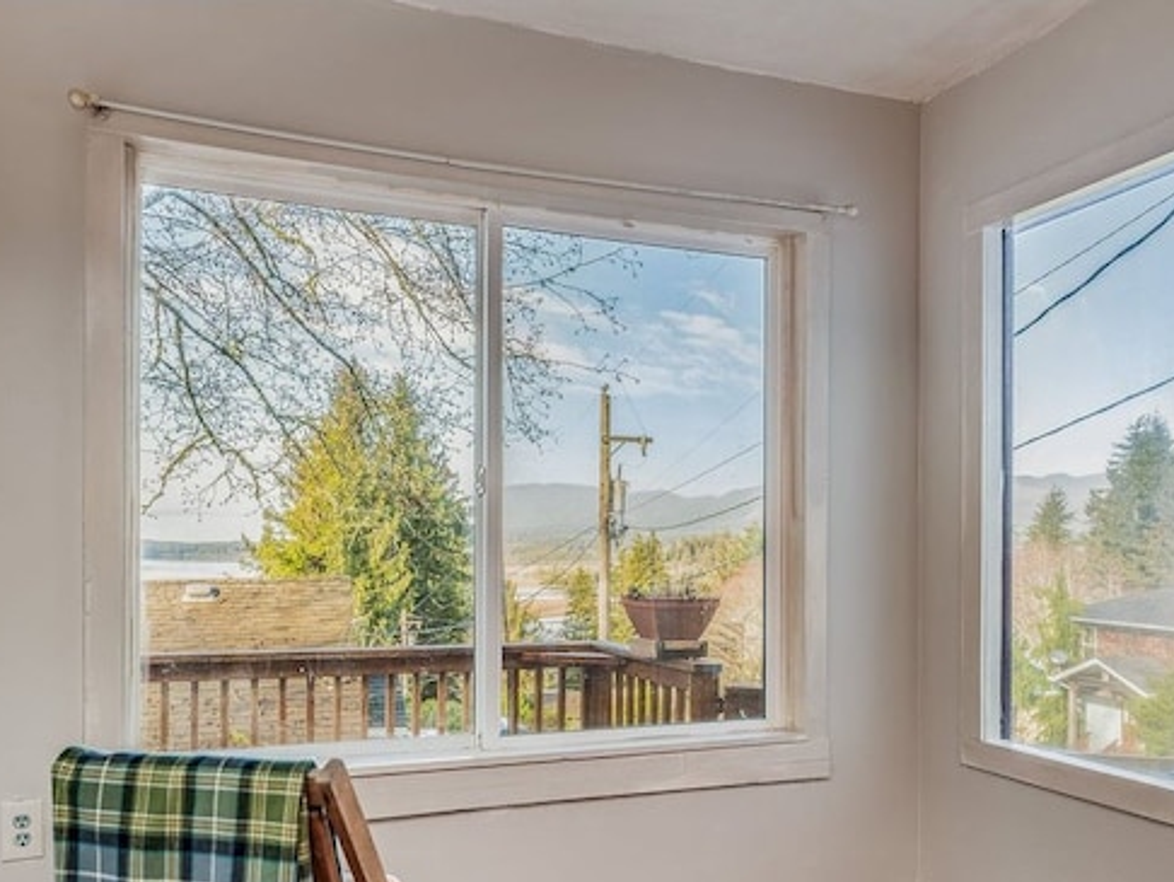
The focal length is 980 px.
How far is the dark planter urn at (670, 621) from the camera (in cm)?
279.5
